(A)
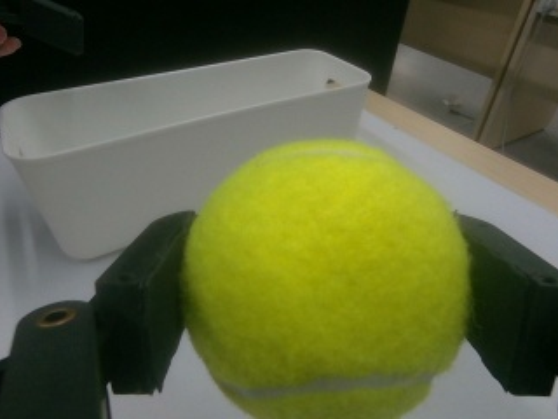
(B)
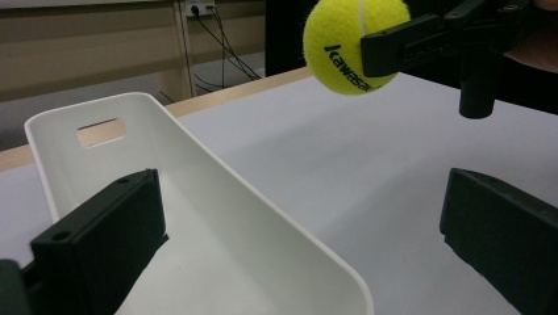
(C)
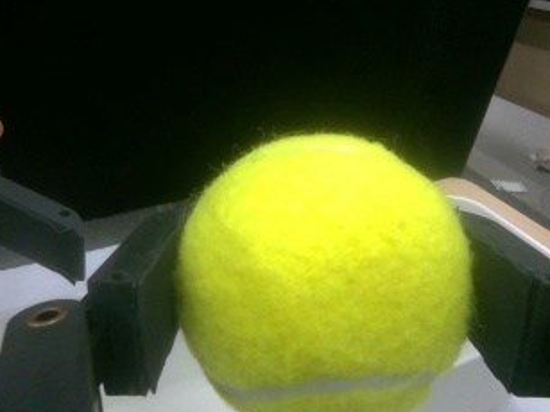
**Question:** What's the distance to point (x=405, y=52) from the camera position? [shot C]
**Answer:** Close to 41 inches.

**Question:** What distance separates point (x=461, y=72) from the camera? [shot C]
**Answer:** Looks like 43 inches.

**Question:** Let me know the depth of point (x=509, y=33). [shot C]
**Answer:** Maybe 41 inches.

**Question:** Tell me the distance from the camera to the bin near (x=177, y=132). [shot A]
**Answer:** Maybe 10 inches.

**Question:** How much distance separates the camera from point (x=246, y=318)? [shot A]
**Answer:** 2 inches from the camera.

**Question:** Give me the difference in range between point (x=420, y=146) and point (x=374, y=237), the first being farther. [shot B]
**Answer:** Estimated 5 inches.

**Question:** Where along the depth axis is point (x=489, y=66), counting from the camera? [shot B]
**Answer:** 8 inches.

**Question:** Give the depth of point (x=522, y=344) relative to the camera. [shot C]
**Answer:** Roughly 3 inches from the viewpoint.

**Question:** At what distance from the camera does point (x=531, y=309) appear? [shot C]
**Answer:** 3 inches.

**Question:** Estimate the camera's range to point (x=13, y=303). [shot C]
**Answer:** Maybe 11 inches.

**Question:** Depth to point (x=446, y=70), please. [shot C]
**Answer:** Point (x=446, y=70) sits about 43 inches away.

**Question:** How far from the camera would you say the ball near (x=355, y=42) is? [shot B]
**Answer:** Approximately 6 inches.

